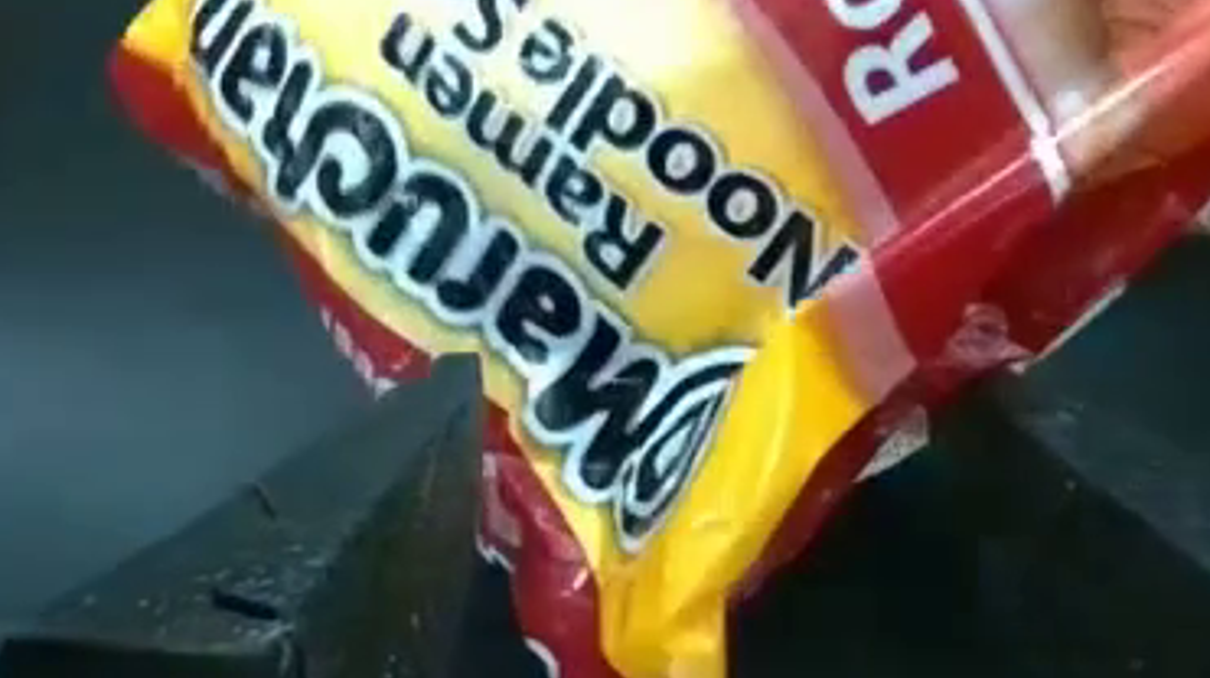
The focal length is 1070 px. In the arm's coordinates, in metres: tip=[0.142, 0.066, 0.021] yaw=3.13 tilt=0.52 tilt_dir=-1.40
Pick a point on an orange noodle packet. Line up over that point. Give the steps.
Orange noodle packet: pixel (774, 11)
Where the gripper would land: (735, 412)
Error right in the image ≈ 0.004 m
Error up in the image ≈ 0.033 m
Image right, in the arm's axes = (cos(yaw), sin(yaw)) = (cos(3.13), sin(3.13)) = (-1.000, 0.012)
Image up, in the arm's axes = (-sin(yaw), cos(yaw)) = (-0.012, -1.000)
Move = error right · image right + error up · image up = 0.004 · (-1.000, 0.012) + 0.033 · (-0.012, -1.000) = (-0.004, -0.033) m
Target = tip + move = (0.142, 0.066) + (-0.004, -0.033) = (0.138, 0.033) m
Distance to move = √((-0.004)² + (-0.033)²) = 0.033 m
Lined up before the move (within 0.02 m)? 0.033 ≥ 0.02, so no
